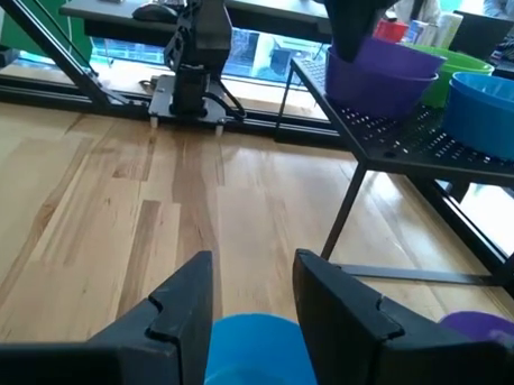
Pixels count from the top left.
side-to-side offset of the blue bowl near [511, 110] from fingertips
(Unit: inches) No need to be exact.

9 inches to the right

In the end effector frame, what up/down move lines me up with the blue bowl near [511, 110] (inches)? No need to be exact.

1 inch up

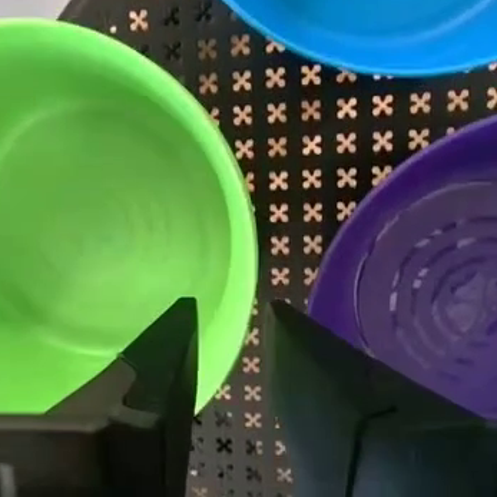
side-to-side offset of the lime green mini bowl near [35, 209] from fingertips
(Unit: inches) No need to be exact.

3 inches to the left

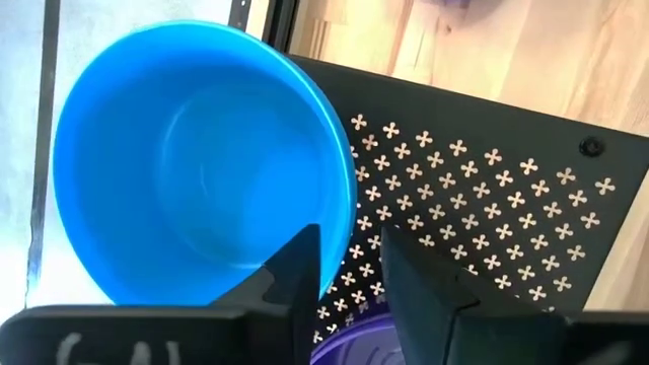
side-to-side offset of the blue bowl near [193, 161] from fingertips
(Unit: inches) No need to be exact.

3 inches to the left

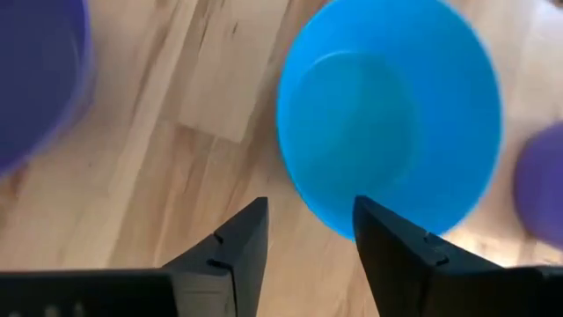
side-to-side offset of the blue bowl near [391, 115] from fingertips
(Unit: inches) No need to be exact.

2 inches to the right

